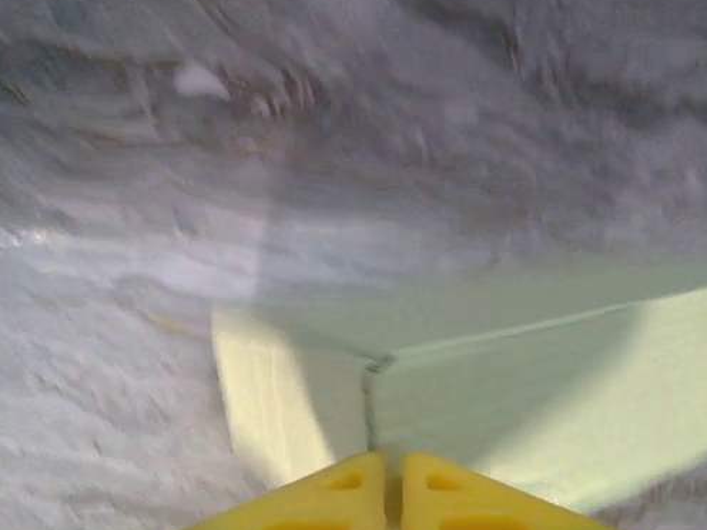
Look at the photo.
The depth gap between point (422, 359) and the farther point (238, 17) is 169 millimeters.
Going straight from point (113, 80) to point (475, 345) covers 193 millimeters.
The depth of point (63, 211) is 197 millimeters.
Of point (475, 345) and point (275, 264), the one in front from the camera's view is point (475, 345).
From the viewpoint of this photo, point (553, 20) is 365 millimeters away.
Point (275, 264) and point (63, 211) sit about 75 millimeters from each other.
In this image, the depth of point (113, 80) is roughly 228 millimeters.
